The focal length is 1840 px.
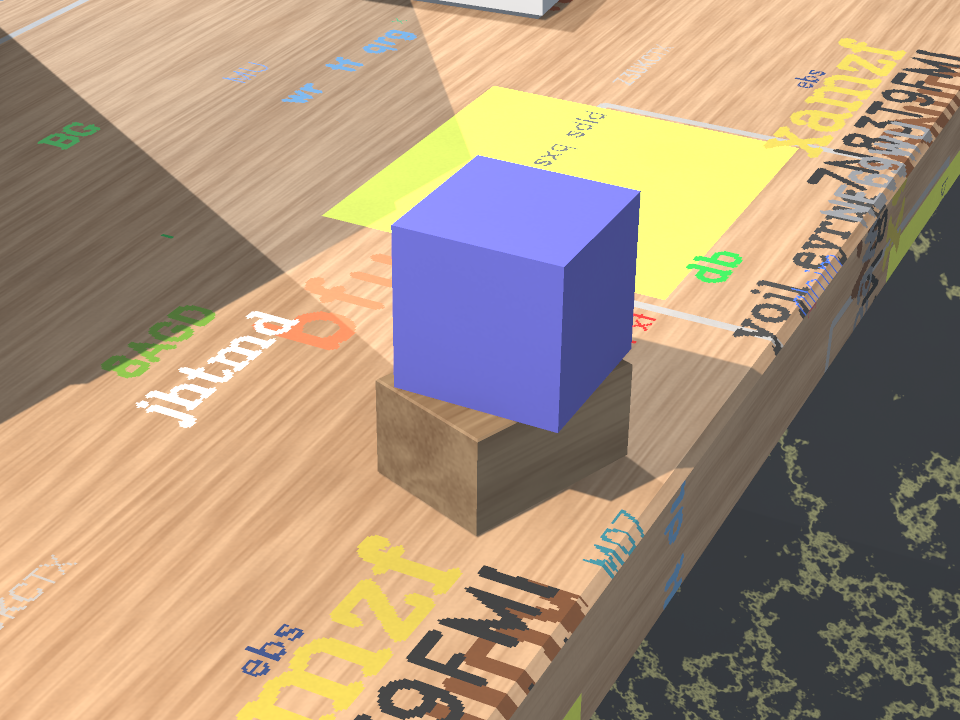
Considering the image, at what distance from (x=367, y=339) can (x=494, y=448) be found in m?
0.072

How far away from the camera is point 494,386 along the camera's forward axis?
31.3cm

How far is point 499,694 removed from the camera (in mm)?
285

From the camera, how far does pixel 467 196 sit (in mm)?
317

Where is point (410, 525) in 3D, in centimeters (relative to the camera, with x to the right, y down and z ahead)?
(-1.2, 2.9, 32.3)

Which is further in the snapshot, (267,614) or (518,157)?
(518,157)

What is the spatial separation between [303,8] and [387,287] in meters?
0.175

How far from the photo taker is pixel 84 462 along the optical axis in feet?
1.112

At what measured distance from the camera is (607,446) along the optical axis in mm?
337

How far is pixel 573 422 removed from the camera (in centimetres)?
32.6

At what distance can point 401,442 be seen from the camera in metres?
0.327

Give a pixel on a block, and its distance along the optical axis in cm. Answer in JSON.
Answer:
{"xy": [514, 290], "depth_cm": 30.2}

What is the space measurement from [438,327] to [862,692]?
24.13 inches

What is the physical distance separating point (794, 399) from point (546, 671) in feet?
0.425

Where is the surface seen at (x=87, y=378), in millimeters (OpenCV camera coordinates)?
(-78, 4, 364)

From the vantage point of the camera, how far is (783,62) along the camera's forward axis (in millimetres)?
511

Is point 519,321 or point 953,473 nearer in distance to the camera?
point 519,321

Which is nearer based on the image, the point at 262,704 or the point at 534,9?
the point at 262,704
